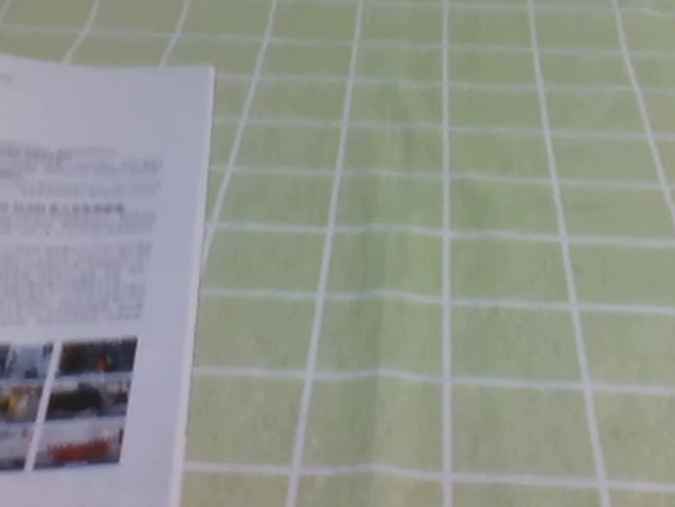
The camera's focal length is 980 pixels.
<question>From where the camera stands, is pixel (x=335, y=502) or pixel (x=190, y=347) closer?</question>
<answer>Pixel (x=335, y=502)</answer>
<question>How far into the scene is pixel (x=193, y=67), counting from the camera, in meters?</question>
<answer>0.495 metres</answer>
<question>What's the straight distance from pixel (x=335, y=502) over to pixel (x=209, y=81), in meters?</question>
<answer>0.254 metres</answer>
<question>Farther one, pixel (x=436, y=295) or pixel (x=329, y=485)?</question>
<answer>Pixel (x=436, y=295)</answer>
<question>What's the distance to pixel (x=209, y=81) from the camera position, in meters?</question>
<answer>0.485 metres</answer>
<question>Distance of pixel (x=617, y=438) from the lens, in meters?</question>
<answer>0.313 metres</answer>
